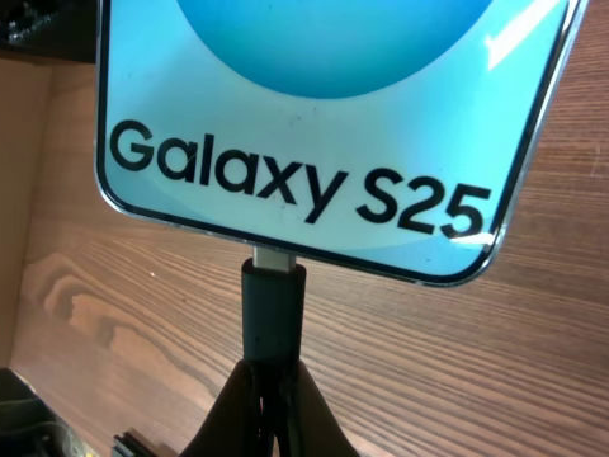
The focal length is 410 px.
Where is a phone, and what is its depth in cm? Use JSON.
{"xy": [319, 125], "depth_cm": 6.2}
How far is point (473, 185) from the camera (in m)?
0.060
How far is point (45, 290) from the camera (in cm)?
70.9
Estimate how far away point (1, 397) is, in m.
2.390
